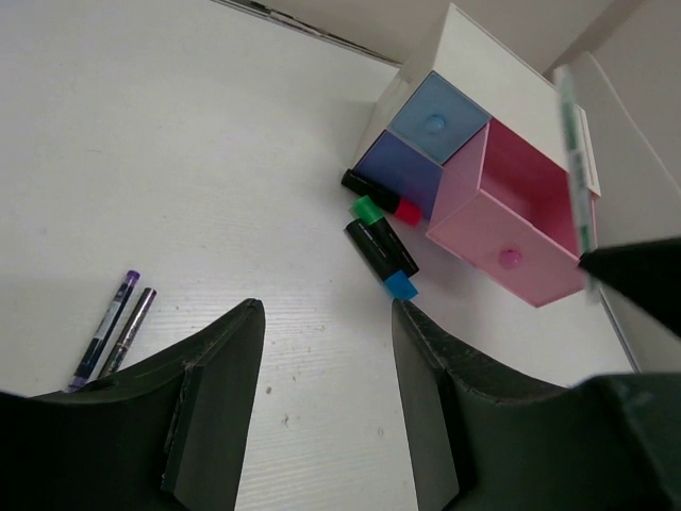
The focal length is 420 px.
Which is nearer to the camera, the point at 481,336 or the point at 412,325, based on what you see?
the point at 412,325

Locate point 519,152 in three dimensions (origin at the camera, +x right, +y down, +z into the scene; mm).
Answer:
(184, -113, 432)

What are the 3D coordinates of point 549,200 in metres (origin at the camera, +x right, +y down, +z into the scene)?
(0.242, -0.071, 0.485)

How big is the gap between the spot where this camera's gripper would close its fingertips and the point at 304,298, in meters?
0.245

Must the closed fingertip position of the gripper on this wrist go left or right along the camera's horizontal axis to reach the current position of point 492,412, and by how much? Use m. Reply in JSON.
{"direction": "right", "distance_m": 0.024}

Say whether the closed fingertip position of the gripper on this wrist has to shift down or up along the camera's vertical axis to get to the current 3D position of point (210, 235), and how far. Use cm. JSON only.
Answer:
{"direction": "up", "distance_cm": 3.9}

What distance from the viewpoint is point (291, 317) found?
37.6 centimetres

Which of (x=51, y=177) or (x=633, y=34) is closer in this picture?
(x=51, y=177)

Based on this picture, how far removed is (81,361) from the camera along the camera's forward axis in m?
0.278

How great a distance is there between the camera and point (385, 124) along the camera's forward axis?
17.77 inches

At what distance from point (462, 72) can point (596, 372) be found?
1.438 feet

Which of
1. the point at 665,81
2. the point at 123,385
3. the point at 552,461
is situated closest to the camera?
the point at 552,461

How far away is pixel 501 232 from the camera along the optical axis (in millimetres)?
366

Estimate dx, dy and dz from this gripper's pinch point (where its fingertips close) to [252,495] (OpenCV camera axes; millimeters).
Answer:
(-59, 151, 146)

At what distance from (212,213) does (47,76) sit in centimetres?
18.7

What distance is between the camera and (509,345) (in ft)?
1.655

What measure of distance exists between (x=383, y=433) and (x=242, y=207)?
0.248m

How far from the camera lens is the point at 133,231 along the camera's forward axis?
341 mm

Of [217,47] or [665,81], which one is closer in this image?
[217,47]

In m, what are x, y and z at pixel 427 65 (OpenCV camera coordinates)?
(0.083, -0.194, 0.410)

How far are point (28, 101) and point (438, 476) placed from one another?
428 millimetres

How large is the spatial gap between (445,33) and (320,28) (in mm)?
277

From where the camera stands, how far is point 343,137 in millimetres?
530

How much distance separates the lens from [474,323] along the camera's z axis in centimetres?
49.1

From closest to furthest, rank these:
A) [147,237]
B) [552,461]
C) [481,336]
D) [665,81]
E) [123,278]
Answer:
[552,461] → [123,278] → [147,237] → [481,336] → [665,81]

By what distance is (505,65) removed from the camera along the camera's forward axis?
481mm

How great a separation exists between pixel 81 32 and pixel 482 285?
522 millimetres
